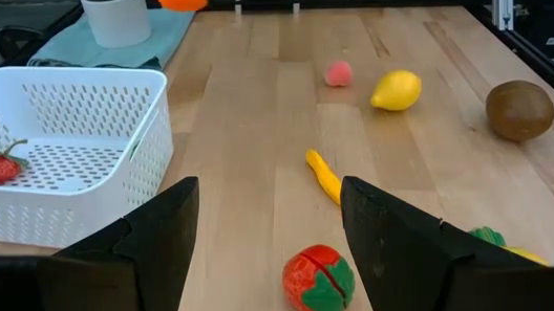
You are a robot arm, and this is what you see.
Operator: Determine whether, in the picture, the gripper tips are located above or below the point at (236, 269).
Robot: above
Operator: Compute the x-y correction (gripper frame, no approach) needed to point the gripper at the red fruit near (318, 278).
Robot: right: 35 mm, down: 93 mm
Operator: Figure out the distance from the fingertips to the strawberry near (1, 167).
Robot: 316 mm
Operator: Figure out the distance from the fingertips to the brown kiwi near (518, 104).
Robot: 333 mm
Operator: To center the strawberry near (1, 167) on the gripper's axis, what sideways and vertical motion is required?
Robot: left: 237 mm, down: 81 mm
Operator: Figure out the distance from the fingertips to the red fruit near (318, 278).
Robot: 118 mm
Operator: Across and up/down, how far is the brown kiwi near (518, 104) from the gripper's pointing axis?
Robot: right: 253 mm, down: 26 mm
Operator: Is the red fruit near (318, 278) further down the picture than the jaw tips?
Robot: yes
